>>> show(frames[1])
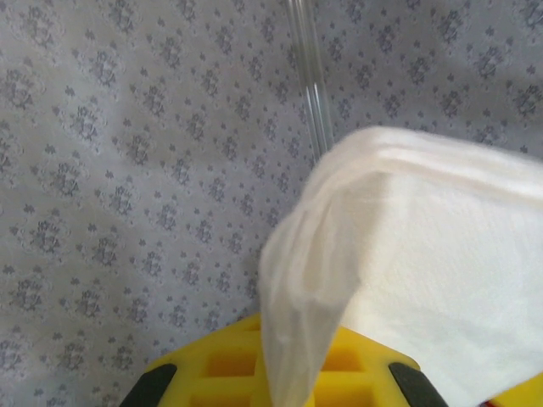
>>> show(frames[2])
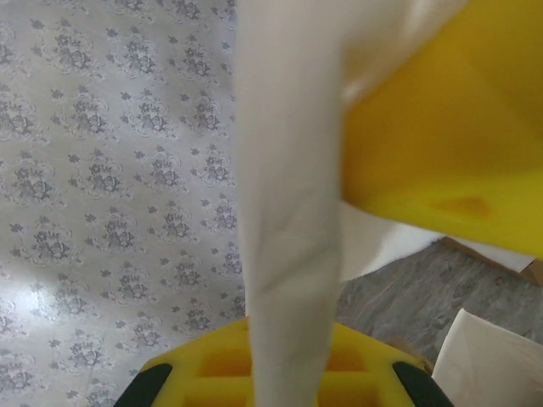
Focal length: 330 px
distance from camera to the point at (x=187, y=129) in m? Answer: 0.539
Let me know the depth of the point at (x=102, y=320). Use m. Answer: 0.503
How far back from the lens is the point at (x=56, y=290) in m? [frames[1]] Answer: 0.497
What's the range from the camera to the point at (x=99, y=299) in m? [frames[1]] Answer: 0.543
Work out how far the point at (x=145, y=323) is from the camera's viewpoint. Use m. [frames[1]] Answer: 0.607
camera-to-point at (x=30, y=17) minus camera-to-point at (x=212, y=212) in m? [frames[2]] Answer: -0.153
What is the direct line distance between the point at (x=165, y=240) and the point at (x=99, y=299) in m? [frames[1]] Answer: 0.143
